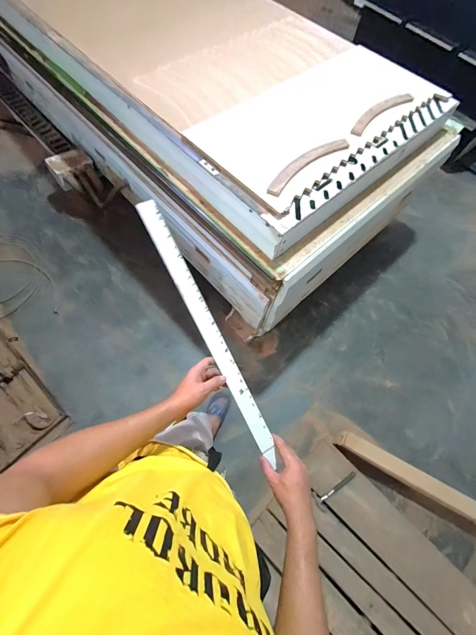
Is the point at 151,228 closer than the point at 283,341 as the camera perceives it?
Yes

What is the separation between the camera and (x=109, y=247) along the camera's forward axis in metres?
1.96

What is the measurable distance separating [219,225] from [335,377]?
1135 millimetres

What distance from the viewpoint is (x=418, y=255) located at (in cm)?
195.4

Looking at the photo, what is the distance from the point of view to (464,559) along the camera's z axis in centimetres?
129.9

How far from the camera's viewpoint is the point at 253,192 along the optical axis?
958 millimetres

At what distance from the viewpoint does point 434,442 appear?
1.48m

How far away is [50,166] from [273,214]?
66.41 inches

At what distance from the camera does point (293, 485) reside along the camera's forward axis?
1.837 feet

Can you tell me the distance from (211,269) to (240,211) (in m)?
0.45

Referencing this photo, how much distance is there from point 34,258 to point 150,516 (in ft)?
7.12

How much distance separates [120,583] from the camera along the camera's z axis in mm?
203

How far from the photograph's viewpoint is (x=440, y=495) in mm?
1320

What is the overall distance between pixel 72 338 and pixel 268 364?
4.015 ft

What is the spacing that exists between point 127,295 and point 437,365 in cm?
204.4

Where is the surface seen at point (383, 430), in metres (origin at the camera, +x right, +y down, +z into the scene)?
(0.848, 0.659, 1.560)

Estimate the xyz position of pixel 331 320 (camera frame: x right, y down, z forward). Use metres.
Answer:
(0.625, 0.019, 1.782)

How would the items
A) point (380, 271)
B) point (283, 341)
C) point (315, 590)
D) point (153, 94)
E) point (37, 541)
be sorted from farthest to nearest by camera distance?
point (380, 271)
point (283, 341)
point (153, 94)
point (315, 590)
point (37, 541)

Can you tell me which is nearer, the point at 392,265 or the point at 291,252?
the point at 291,252

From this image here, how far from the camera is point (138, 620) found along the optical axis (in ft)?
0.62

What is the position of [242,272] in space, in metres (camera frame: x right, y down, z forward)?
(0.023, -0.204, 1.225)

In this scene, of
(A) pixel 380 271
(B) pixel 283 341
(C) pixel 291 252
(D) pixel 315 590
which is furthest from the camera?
(A) pixel 380 271
